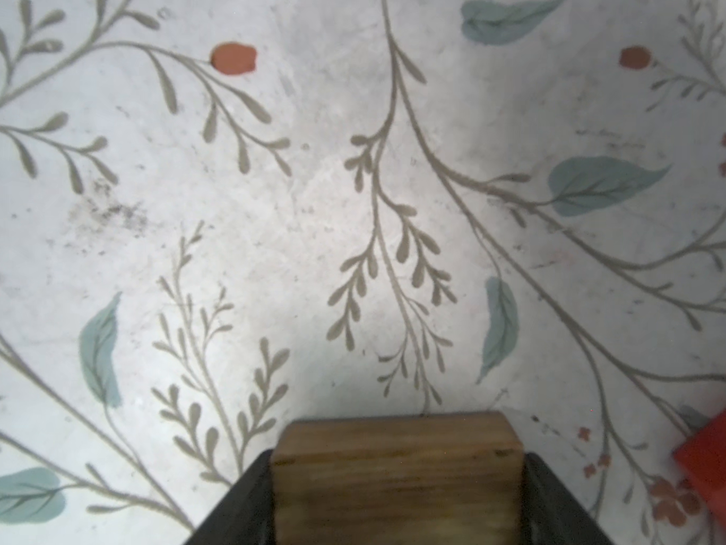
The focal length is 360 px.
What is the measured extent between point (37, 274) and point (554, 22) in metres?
0.141

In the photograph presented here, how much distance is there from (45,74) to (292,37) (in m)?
0.059

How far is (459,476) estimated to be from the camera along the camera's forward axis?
79mm

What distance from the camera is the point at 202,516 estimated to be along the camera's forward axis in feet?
0.337

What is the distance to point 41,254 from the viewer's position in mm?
98

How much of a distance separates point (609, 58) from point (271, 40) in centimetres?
8.3

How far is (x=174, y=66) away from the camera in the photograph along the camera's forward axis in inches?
3.58

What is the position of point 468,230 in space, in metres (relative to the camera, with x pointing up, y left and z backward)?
(0.010, -0.027, -0.089)

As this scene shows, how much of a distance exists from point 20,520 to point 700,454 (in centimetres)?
18.2

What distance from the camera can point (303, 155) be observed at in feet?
0.297

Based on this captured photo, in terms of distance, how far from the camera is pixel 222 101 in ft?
0.298

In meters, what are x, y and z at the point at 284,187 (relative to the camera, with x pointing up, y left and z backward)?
(0.020, 0.019, -0.092)

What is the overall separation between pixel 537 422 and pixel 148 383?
103 millimetres

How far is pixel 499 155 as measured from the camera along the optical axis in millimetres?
87

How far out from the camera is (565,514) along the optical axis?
2.64 inches

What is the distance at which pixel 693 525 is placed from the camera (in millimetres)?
93

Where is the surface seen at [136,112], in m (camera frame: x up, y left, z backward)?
(0.036, 0.054, -0.093)

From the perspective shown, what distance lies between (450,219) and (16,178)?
0.106 m
